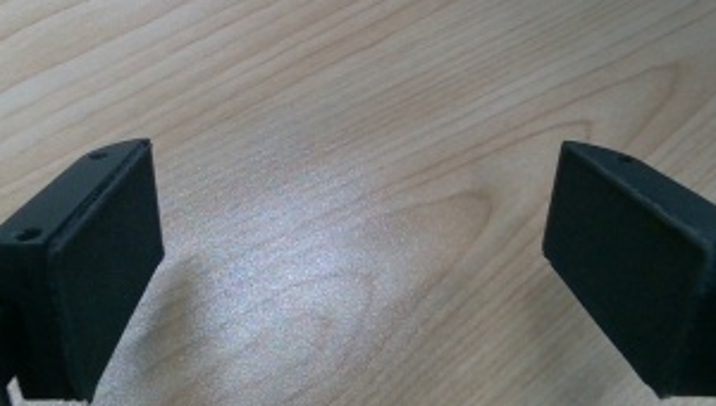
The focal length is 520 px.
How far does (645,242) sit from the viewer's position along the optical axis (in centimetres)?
7.7

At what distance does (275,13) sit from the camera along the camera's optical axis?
15.3 cm

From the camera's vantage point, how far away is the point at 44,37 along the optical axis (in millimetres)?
140

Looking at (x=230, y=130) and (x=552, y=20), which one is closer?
(x=230, y=130)

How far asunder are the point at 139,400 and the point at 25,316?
0.046m

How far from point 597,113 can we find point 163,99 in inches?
4.69

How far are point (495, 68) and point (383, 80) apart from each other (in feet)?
0.110

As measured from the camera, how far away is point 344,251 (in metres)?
0.120

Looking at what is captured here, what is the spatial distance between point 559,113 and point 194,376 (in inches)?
4.52

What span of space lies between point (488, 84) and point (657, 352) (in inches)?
3.58

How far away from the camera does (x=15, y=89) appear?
5.16 inches

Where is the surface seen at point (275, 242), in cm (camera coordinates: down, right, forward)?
(0.9, -1.9, 11.9)

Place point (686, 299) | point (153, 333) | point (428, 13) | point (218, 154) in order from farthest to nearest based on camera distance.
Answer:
point (428, 13) > point (218, 154) > point (153, 333) > point (686, 299)

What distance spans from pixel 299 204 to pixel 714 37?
143mm

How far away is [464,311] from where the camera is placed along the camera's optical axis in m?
0.116

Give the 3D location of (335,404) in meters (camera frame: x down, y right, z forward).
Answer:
(0.040, -0.005, 0.104)

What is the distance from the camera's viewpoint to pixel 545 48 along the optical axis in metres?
0.157

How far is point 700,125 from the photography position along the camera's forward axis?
149mm

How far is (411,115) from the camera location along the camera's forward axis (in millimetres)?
140

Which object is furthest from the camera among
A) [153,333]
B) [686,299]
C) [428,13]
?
[428,13]

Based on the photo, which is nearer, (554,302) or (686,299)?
(686,299)

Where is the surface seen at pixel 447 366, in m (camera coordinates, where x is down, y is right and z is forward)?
(0.034, 0.018, 0.110)

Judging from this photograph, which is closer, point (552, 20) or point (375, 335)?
point (375, 335)
